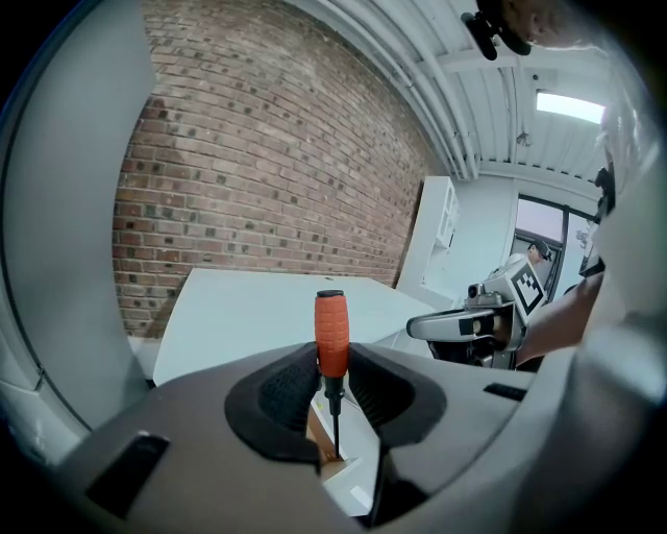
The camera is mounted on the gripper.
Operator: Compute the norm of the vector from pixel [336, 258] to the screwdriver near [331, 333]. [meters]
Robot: 1.003
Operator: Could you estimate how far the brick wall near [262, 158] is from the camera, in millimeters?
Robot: 621
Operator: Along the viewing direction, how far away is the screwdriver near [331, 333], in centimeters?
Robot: 10.2
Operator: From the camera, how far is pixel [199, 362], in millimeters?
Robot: 210
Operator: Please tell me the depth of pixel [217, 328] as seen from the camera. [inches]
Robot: 12.4
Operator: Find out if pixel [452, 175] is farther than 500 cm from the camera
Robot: no
